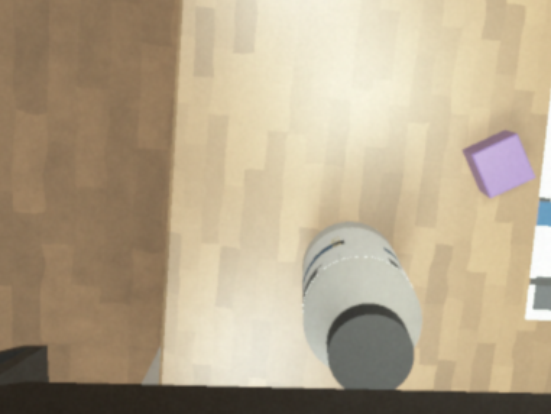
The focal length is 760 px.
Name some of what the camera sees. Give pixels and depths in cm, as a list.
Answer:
- bottle (359, 307): 26.6 cm
- cube (498, 162): 34.3 cm

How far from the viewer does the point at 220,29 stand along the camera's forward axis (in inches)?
14.14

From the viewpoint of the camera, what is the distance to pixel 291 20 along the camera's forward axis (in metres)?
0.357

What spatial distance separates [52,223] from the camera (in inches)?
48.53

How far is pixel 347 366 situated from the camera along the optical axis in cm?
26.1

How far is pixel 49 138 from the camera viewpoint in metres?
1.208
